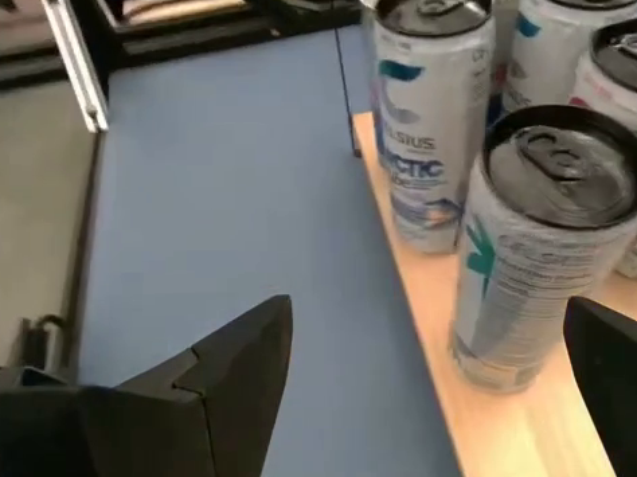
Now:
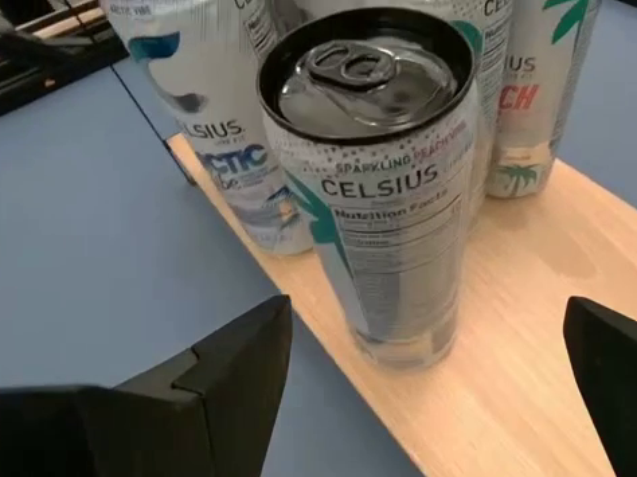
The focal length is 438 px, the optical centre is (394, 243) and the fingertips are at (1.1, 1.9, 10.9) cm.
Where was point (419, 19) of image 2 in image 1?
[620, 134]
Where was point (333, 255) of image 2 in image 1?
[477, 282]
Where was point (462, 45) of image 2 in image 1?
out of view
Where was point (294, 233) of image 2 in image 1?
[433, 236]
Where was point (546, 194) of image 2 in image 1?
out of view
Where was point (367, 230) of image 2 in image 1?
[515, 278]
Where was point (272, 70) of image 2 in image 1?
[489, 137]
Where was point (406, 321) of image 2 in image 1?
[504, 351]
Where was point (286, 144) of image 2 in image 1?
[485, 197]
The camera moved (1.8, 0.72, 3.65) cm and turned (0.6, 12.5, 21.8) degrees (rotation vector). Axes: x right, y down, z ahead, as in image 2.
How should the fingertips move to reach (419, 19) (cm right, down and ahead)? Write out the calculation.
Same point in image 1: (620, 134)
Lens distortion: small
Without the rotation = (620, 134) rotated by (-0.6, -12.5, -21.8) degrees = (461, 93)
Shift in y = 93 - 19 = 74 px
Pixels from centre = 93 - 243 = -150 px
Depth = (focal length * move down - pixels from centre * move ahead) / shift = (438 * 0.72 - (-150) * 3.65) / 74 = (315.36 - (-547.5)) / 74 = 862.86 / 74 = 11.7 cm
Right of the camera = (x - centre x) * depth / focal length = (419 - 394) * 11.7 / 438 = 0.7 cm
Down from the camera = (y - centre y) * depth / focal length = (19 - 243) * 11.7 / 438 = -6.0 cm
From the fingertips = (right, down, depth) - fingertips = (0.7, -6.0, 11.7) - (1.1, 1.9, 10.9) = (-0.4, -7.9, 0.8) cm
Would closing now pinch that exact spot? no
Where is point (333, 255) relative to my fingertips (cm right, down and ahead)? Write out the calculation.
Same point in image 1: (477, 282)
Lens distortion: small
Without the rotation = (477, 282) rotated by (-0.6, -12.5, -21.8) degrees = (392, 271)
Shift in x = 392 - 333 = 59 px
Pixels from centre = 392 - 394 = -2 px
Depth = (focal length * move right - pixels from centre * move ahead) / shift = (438 * 1.8 - (-2) * 3.65) / 59 = (788.4 - (-7.3)) / 59 = 795.7 / 59 = 13.5 cm
Right of the camera = (x - centre x) * depth / focal length = (333 - 394) * 13.5 / 438 = -1.9 cm
Down from the camera = (y - centre y) * depth / focal length = (255 - 243) * 13.5 / 438 = 0.4 cm
From the fingertips = (right, down, depth) - fingertips = (-1.9, 0.4, 13.5) - (1.1, 1.9, 10.9) = (-3.0, -1.5, 2.6) cm
Would closing now pinch that exact spot? no
